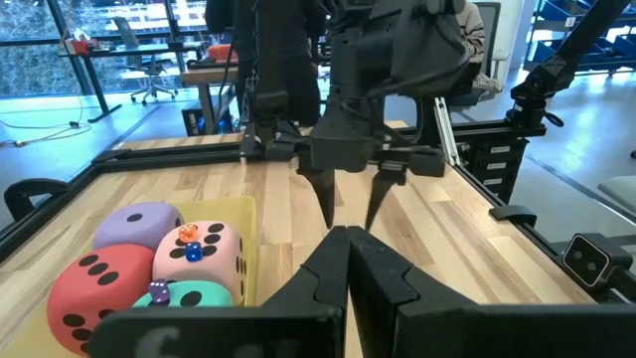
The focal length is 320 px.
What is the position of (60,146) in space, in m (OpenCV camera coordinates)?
(-2.561, -0.347, 3.138)

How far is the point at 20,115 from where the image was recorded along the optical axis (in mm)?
3982

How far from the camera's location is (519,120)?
75.1 cm

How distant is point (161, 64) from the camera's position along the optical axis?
416.3 cm

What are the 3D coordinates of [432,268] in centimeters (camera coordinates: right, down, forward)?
(13.9, 10.6, 39.6)

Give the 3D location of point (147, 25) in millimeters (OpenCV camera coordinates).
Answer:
(-2046, -1856, 3781)

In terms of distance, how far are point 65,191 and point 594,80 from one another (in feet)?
19.757

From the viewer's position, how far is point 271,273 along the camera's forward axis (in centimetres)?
40.1

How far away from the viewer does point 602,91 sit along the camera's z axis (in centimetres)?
414.6

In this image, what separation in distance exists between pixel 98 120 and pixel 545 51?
17.389 ft

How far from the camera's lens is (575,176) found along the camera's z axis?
228.4 centimetres

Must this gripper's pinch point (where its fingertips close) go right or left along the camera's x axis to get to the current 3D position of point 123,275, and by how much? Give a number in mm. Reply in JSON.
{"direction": "left", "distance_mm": 190}

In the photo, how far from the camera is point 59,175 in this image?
2.570 m

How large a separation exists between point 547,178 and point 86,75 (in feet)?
16.699

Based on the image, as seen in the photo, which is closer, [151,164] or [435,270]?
[435,270]

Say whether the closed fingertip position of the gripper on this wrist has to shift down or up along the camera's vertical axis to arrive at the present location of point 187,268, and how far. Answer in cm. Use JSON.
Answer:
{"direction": "down", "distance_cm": 6.2}

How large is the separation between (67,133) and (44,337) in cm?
405.7

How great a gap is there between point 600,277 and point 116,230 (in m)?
0.523

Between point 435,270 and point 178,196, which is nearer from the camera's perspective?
point 435,270

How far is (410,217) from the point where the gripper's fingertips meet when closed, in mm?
404

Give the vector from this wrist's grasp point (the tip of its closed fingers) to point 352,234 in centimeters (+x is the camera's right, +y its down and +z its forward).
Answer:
(0.0, -0.3, -1.2)

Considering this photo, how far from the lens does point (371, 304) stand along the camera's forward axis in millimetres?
75

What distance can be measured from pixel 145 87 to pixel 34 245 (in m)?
4.480

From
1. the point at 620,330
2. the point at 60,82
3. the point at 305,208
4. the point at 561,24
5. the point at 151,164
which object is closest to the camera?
the point at 620,330

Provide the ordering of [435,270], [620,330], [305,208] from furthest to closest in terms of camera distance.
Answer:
[305,208]
[435,270]
[620,330]

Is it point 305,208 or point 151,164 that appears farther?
point 151,164

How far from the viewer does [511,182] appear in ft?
2.536
